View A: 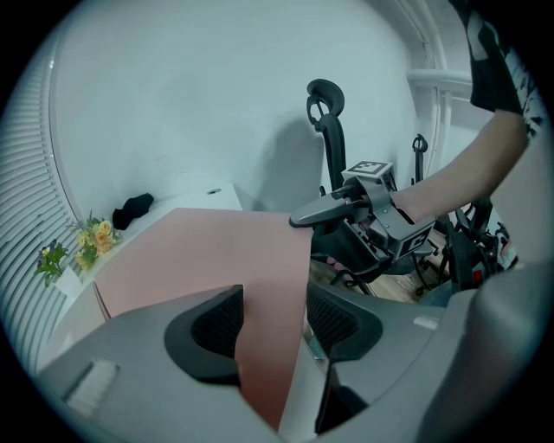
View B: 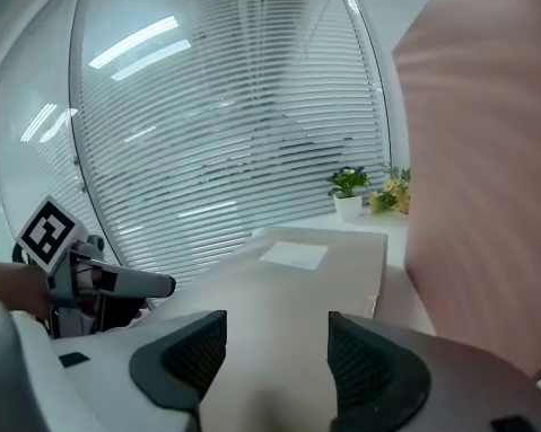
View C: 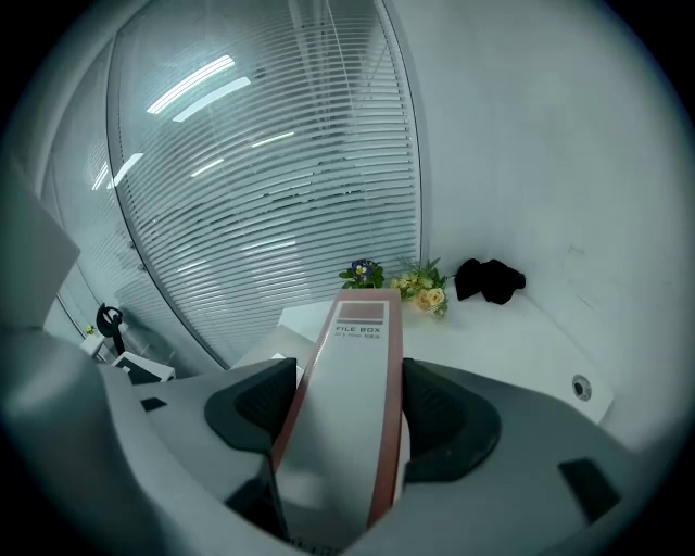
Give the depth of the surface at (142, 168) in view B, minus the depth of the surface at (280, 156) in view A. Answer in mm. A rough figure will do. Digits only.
-202
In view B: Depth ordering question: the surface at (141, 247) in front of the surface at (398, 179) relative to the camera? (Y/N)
N
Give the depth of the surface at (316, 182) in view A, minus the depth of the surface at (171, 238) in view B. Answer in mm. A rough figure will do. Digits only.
314
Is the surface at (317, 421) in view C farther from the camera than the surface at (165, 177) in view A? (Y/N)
N
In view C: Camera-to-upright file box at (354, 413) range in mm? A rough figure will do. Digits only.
65
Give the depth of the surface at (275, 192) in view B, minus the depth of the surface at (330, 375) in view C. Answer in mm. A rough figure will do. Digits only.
454
